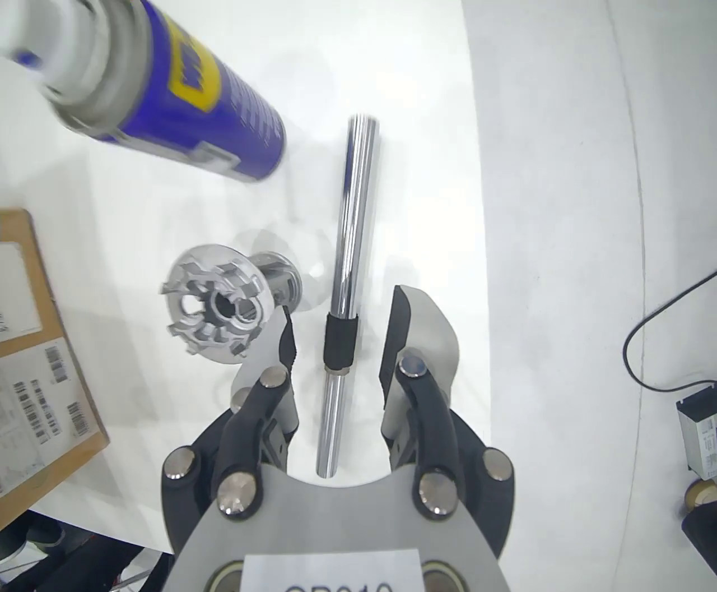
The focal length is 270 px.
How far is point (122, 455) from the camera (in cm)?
26.4
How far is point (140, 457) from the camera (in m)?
0.258
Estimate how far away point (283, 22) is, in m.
0.141
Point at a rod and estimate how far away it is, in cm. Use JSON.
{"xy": [352, 225], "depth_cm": 14.5}
